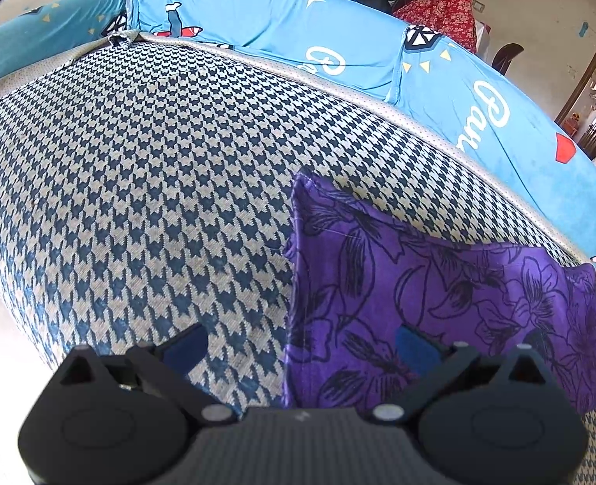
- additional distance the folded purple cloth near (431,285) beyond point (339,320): 3cm.
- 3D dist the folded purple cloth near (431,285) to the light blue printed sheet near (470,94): 37cm.
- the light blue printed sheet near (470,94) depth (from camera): 38cm.
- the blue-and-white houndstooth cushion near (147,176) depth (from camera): 26cm.
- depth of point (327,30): 41cm.
